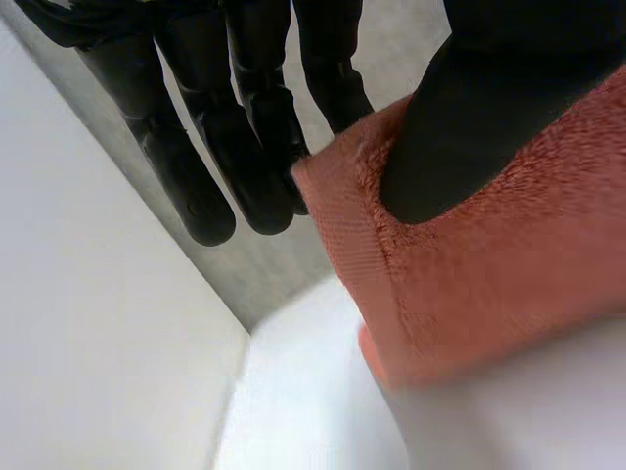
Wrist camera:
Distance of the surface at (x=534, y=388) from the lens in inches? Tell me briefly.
The range from the camera to the surface at (x=534, y=388) is 9.6 in.
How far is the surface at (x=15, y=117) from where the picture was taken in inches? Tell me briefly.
Relative to the camera, the surface at (x=15, y=117) sits at a depth of 19.1 in.
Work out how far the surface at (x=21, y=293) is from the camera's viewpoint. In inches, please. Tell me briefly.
The distance from the camera to the surface at (x=21, y=293) is 13.6 in.
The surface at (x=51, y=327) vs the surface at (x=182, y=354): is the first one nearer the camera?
Yep
